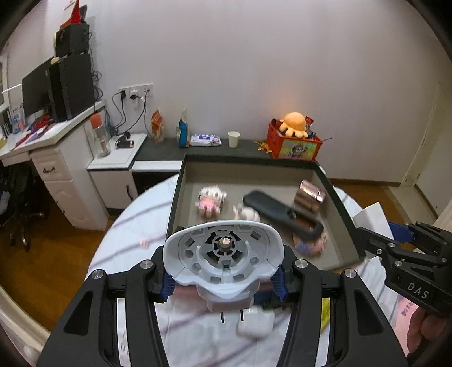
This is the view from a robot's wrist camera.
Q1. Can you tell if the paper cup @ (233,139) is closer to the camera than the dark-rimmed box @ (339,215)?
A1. no

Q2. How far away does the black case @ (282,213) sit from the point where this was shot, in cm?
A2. Somewhere near 25.6 cm.

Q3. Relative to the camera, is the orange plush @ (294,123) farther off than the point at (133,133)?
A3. no

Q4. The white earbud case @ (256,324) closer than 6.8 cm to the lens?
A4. no

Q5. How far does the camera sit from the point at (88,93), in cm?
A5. Roughly 71.1 cm.

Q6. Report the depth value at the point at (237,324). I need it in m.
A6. About 0.159 m from the camera.

